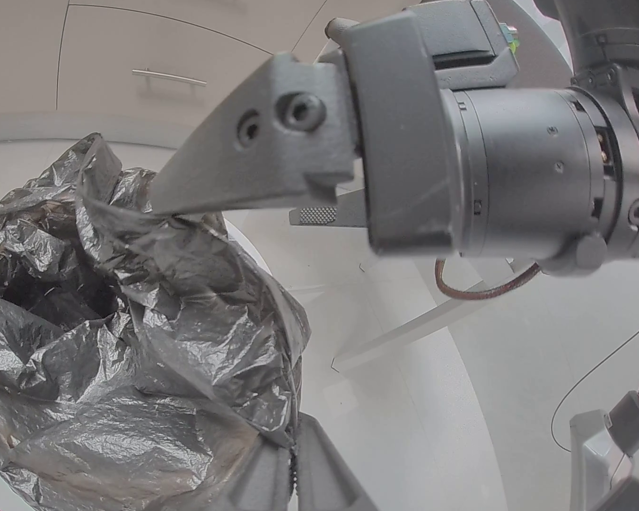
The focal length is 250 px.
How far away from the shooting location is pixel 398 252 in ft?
0.147

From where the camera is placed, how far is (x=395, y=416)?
0.536 metres

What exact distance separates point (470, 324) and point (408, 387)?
0.462 metres

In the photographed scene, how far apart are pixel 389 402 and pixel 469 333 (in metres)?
0.561

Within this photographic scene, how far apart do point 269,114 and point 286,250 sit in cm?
60.0

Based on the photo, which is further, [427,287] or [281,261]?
[427,287]

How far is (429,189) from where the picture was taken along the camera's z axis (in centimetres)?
4.2

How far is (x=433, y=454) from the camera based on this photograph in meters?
0.535

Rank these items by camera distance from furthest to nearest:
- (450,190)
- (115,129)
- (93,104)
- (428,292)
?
(428,292) → (115,129) → (93,104) → (450,190)

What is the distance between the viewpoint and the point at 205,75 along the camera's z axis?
1.423 feet

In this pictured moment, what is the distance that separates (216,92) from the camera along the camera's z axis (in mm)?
480

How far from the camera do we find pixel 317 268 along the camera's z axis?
0.667 metres

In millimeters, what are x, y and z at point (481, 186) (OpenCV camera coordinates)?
(43, -19, 59)

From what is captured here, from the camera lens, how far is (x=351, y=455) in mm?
404

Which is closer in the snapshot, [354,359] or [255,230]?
[354,359]

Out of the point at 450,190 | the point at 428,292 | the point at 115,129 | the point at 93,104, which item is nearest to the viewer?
the point at 450,190

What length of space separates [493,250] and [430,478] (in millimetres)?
776

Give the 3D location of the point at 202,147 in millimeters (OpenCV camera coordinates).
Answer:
(-27, -27, 53)

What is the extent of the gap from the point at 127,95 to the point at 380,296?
0.857 m

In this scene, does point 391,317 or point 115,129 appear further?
point 391,317

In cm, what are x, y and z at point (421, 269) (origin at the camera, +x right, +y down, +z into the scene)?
(46.7, 5.7, 108.6)

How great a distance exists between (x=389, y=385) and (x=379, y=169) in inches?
26.29

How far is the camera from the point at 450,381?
30.27 inches
